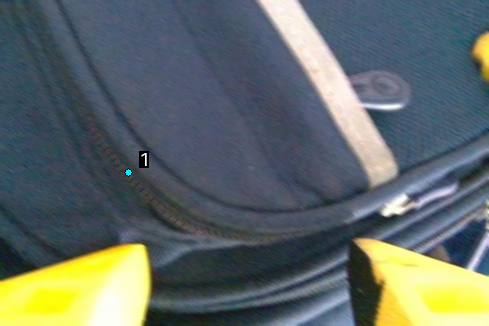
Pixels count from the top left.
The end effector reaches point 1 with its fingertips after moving 3.1 centimetres left, 1.6 centimetres up and 1.4 centimetres forward.
